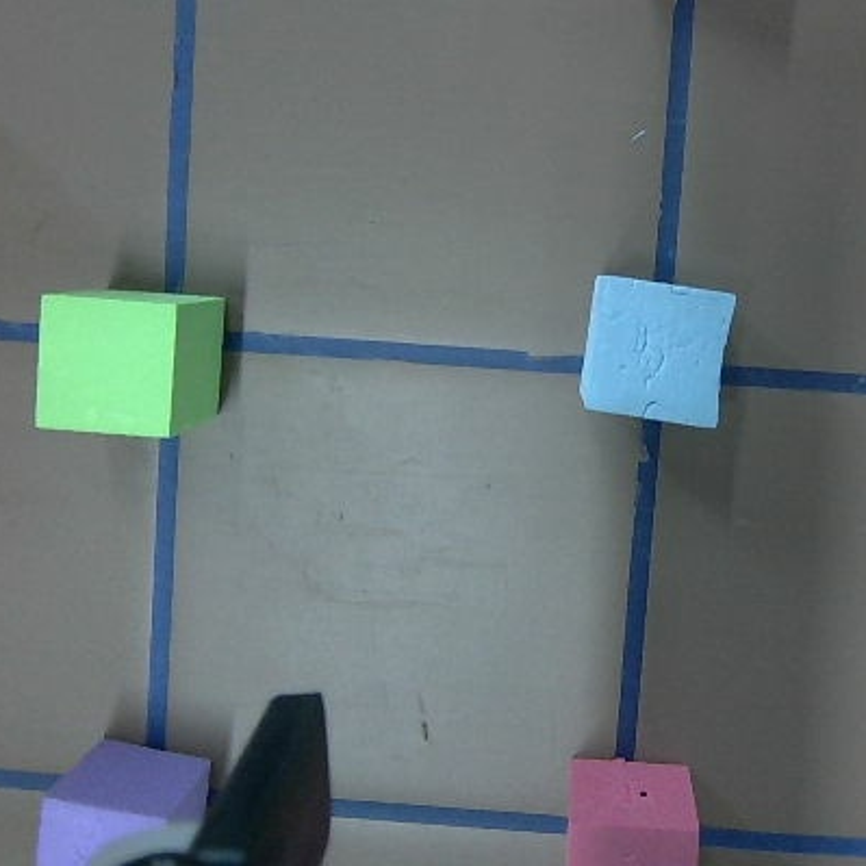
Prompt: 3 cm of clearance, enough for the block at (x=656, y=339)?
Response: no

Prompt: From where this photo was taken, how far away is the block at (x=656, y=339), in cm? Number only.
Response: 43.5

